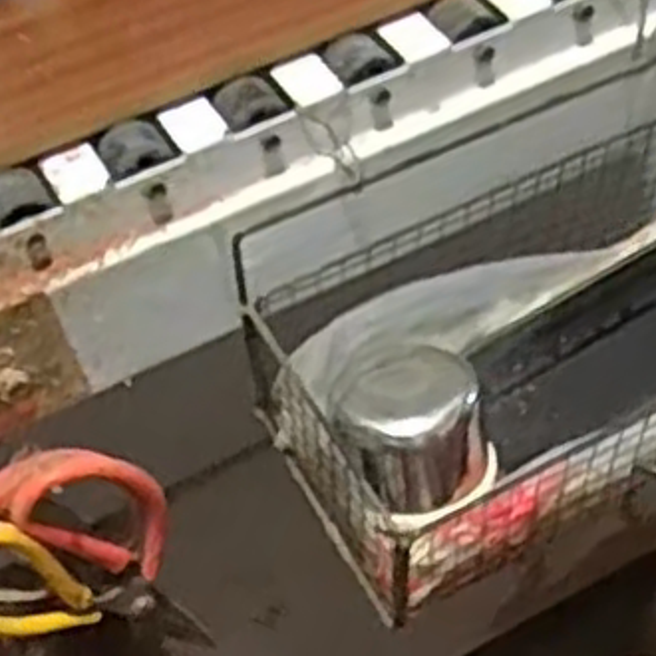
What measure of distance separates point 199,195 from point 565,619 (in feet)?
2.799

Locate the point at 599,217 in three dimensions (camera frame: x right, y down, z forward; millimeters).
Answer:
(136, -55, 615)

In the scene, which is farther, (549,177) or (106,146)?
(549,177)

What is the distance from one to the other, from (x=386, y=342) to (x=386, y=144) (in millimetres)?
94

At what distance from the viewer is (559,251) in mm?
622

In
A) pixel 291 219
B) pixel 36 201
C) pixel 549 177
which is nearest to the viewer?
pixel 36 201

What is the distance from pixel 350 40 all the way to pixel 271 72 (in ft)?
0.119

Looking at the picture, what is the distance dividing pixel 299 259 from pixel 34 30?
0.472 feet

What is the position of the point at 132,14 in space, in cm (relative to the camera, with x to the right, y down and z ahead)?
(-8.2, -13.1, 52.8)

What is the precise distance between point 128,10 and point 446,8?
0.134 metres

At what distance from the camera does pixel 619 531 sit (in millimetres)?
1139

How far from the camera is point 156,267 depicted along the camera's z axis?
497 mm

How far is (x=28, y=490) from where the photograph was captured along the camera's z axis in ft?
1.674

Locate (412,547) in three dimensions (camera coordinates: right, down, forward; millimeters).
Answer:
(34, 88, 485)

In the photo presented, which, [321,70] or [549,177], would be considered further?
[549,177]

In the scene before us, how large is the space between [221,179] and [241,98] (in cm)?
3.4

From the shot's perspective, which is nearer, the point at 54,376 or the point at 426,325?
the point at 54,376

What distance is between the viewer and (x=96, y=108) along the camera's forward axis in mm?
494

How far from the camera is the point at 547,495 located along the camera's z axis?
513mm

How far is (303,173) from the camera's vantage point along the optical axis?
0.506 m

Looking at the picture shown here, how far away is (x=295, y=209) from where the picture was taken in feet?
1.677

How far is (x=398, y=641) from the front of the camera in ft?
3.461

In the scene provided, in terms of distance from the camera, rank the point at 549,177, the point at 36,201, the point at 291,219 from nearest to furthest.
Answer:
the point at 36,201
the point at 291,219
the point at 549,177
